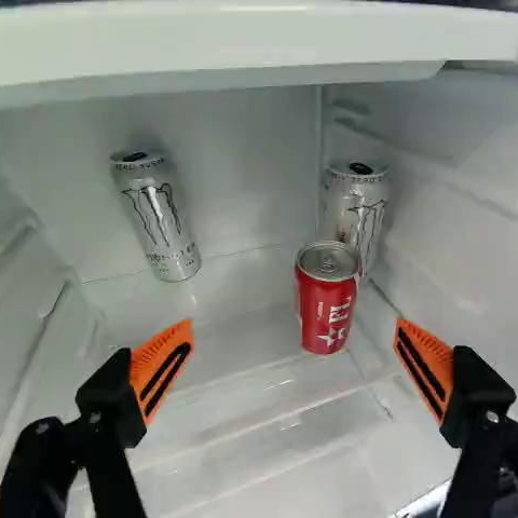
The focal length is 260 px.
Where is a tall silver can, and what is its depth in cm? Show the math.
Pixel: (358, 214)
Edges: (321, 216), (382, 218)
Size in pixels = √((382 − 321)² + (218 − 216)²) = 61 px
Physical size ≈ 5.8 cm
Depth = focal length × physical size / size in pixels = 260 × 5.8 / 61 = 24.7 cm
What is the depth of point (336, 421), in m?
0.380
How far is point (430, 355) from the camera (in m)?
0.136
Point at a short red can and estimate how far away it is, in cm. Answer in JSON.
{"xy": [326, 300], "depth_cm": 20.6}
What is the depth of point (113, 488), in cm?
8.1
